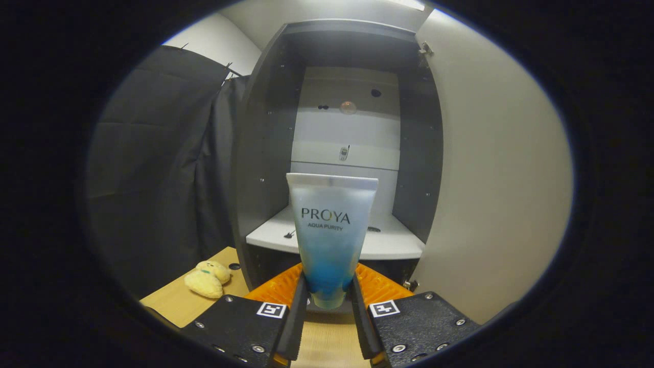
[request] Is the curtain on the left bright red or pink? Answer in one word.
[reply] Black
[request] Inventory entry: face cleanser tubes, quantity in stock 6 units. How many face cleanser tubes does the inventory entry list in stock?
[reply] The entry lists 6 units in stock.
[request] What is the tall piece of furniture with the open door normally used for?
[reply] It is normally used for storing things.
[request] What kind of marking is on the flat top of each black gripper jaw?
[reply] A black-and-white square marker
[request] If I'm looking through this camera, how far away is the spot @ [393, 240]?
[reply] 30.3 cm.
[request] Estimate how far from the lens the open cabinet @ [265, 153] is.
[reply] 32.9 cm.
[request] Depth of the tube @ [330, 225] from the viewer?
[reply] 8.6 cm.
